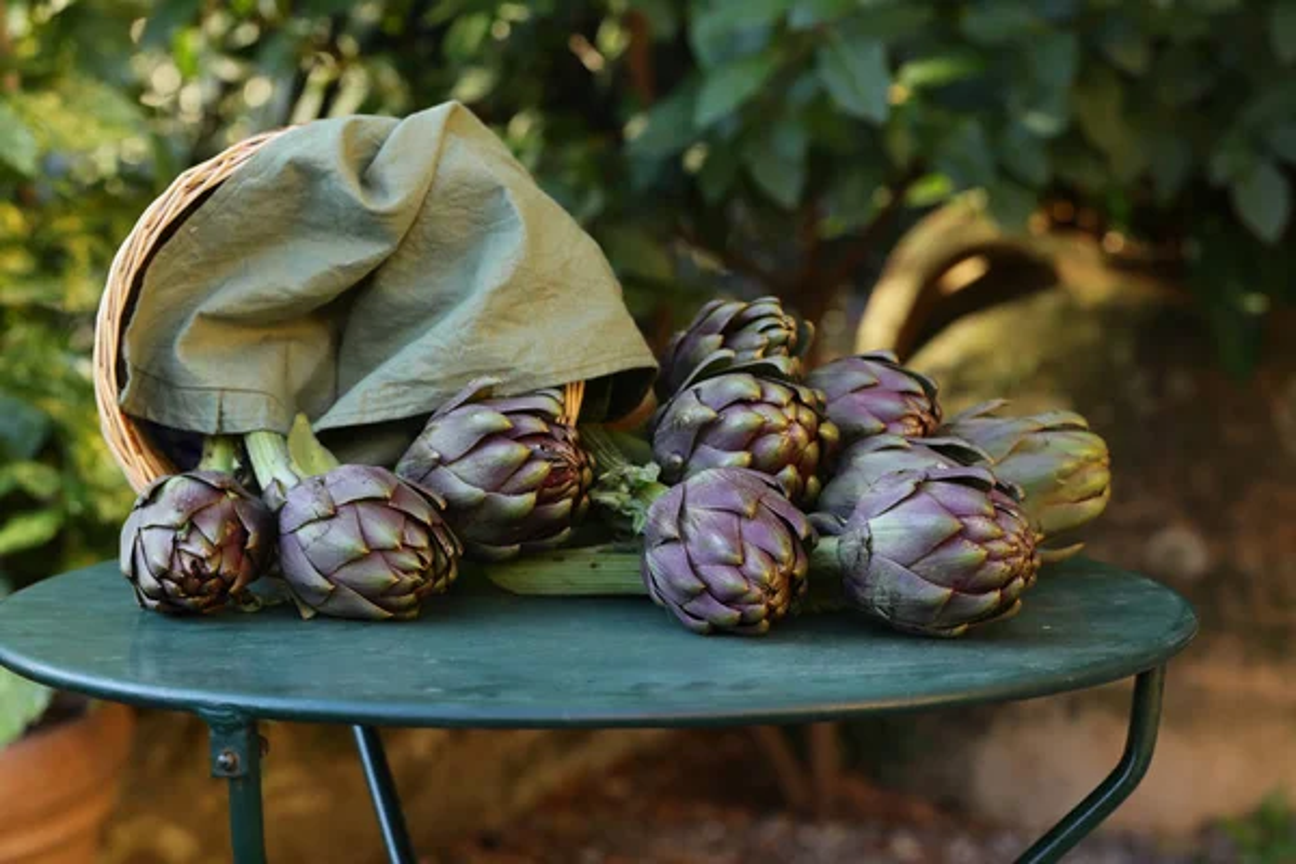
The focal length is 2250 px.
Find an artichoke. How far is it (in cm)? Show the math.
Position in the image: (936, 551)
Edge pixels: (837, 554), (1035, 549)
Apparent size = sqrt((1035 - 837)**2 + (554 - 549)**2) = 198 px
Real size ~ 9.2 cm
Distance from the camera = focal length * real size / apparent size = 2250 * 9.2 / 198 = 104.5 cm
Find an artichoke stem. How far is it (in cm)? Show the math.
Position in the image: (573, 573)
Edge pixels: (487, 575), (638, 569)
Apparent size = sqrt((638 - 487)**2 + (575 - 569)**2) = 151 px
Real size ~ 7.6 cm
Distance from the camera = focal length * real size / apparent size = 2250 * 7.6 / 151 = 113.2 cm
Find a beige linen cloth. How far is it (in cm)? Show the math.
Position in the image: (372, 290)
Edge pixels: (130, 320), (610, 268)
Apparent size = sqrt((610 - 130)**2 + (320 - 268)**2) = 483 px
Real size ~ 25.3 cm
Distance from the camera = focal length * real size / apparent size = 2250 * 25.3 / 483 = 117.9 cm
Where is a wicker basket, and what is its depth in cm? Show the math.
Position in the image: (122, 303)
Edge pixels: (109, 446), (260, 135)
Apparent size = sqrt((260 - 109)**2 + (446 - 135)**2) = 346 px
Real size ~ 17.9 cm
Distance from the camera = focal length * real size / apparent size = 2250 * 17.9 / 346 = 116.4 cm
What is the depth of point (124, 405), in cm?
116.1
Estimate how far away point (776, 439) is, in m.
1.11
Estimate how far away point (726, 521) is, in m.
1.04
